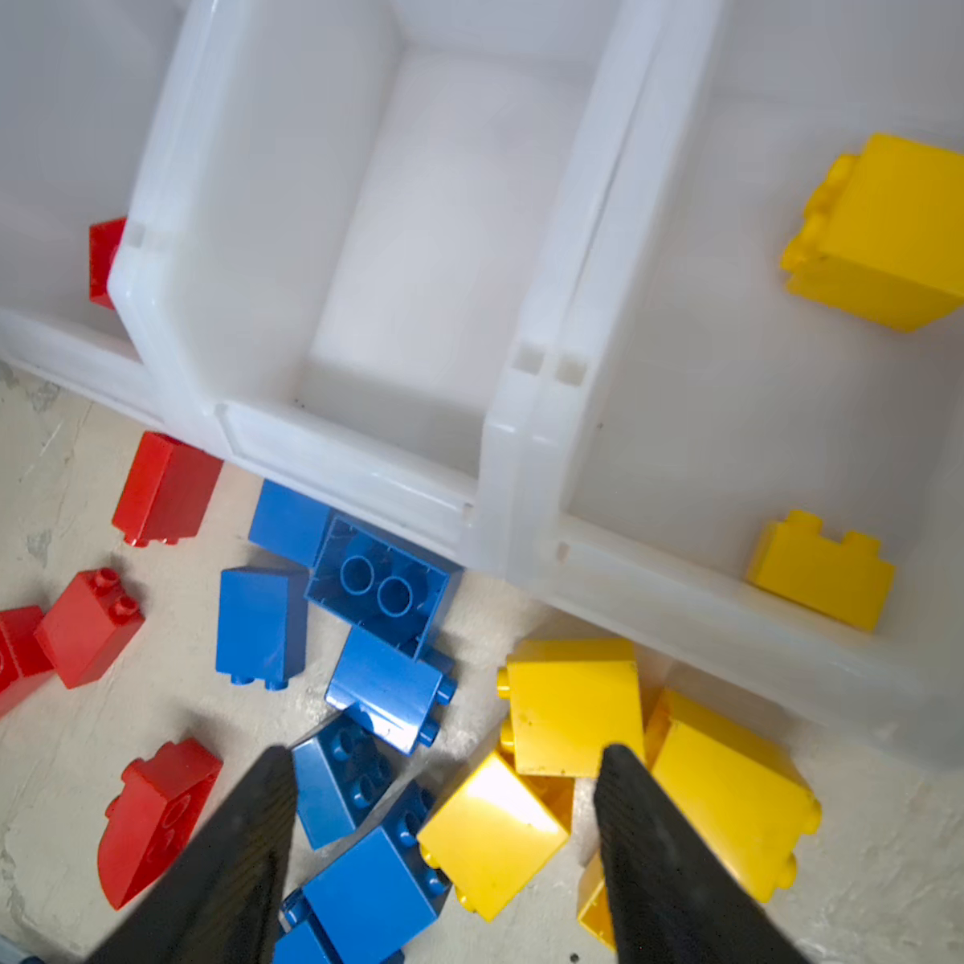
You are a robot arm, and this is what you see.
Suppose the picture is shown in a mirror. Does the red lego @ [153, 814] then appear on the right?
yes

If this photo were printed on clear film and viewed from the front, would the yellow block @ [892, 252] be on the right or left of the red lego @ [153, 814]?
right

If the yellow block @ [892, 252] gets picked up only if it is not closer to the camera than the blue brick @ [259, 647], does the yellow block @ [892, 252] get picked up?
no

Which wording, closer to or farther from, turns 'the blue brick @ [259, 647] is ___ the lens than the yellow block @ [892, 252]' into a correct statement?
farther from

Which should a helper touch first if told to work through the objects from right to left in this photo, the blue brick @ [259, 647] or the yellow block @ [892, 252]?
the yellow block

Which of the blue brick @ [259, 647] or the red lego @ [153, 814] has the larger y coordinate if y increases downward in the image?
the red lego

